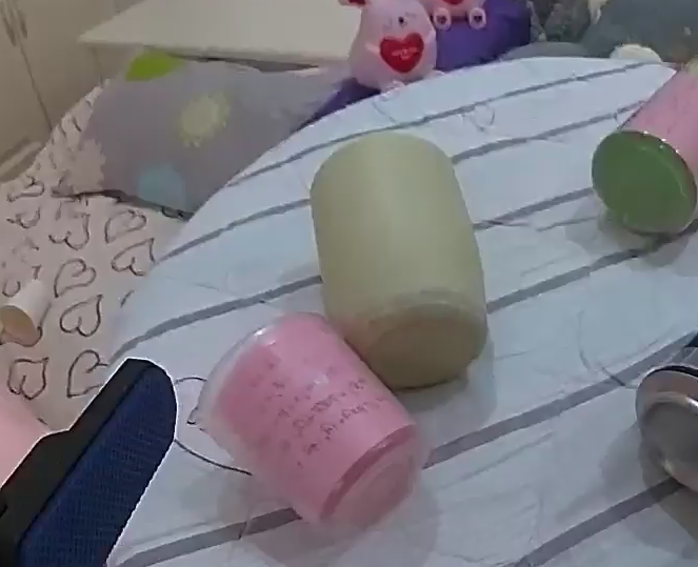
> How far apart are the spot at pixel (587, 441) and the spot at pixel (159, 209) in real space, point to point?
roughly 1.026 meters
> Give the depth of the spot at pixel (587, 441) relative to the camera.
roughly 0.252 meters
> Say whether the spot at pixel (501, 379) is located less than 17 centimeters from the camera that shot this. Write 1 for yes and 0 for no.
0
